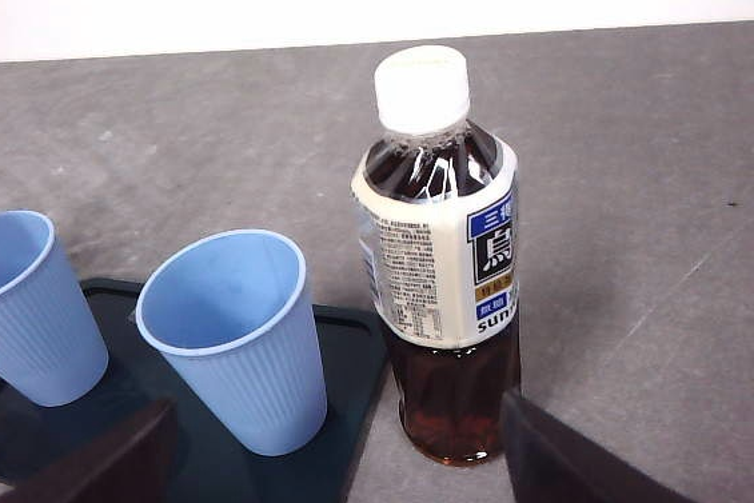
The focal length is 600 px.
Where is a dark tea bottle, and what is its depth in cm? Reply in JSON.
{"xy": [441, 266], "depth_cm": 21.5}
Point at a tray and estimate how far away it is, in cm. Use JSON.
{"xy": [248, 499], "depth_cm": 31.5}
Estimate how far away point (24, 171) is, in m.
0.628
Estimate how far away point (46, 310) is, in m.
0.334
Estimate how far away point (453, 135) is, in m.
0.202
